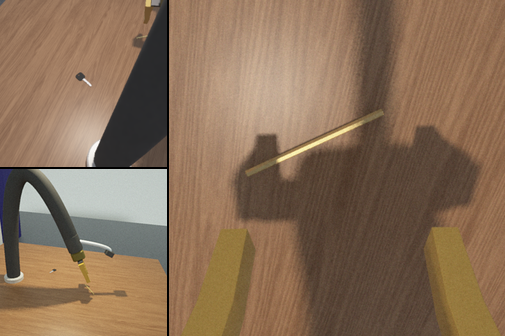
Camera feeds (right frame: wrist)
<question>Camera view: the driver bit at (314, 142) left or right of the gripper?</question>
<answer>left</answer>
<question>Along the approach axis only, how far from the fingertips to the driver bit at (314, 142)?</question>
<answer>67 mm</answer>
